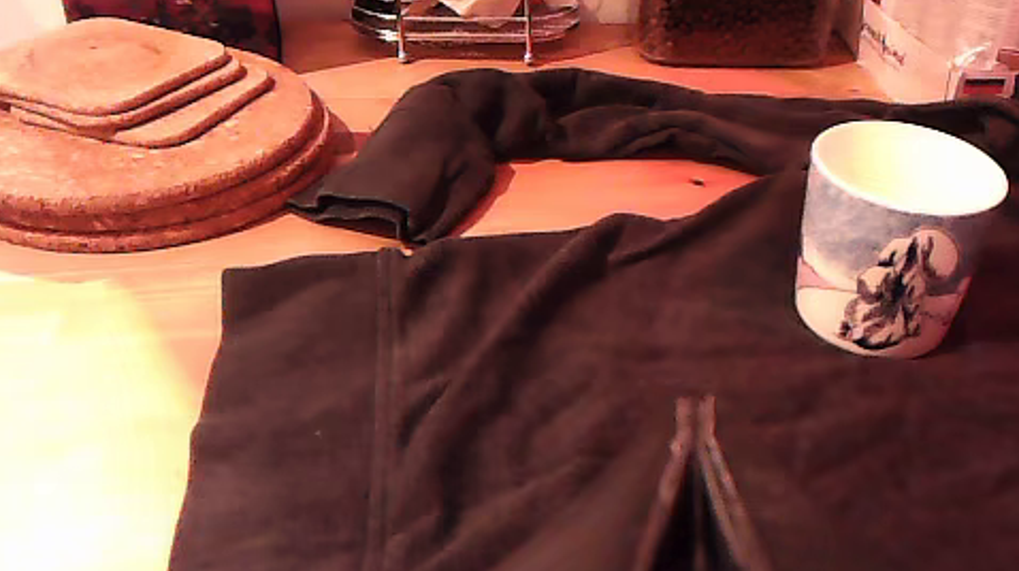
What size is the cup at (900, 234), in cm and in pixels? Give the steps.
Actual span ≈ 9.6 cm
Endpoints: (885, 355), (915, 126)
Span in the image = √((915 - 885)² + (355 - 126)²) = 231 px
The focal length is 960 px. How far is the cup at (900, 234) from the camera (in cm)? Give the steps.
Distance = focal length × actual span / span in the image = 960 × 9.6 / 231 = 39.9 cm
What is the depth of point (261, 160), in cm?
45.6
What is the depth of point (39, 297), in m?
0.40
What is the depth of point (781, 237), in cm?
45.8
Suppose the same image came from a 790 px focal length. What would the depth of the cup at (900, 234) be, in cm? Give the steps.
Distance = focal length × actual span / span in the image = 790 × 9.6 / 231 = 32.8 cm
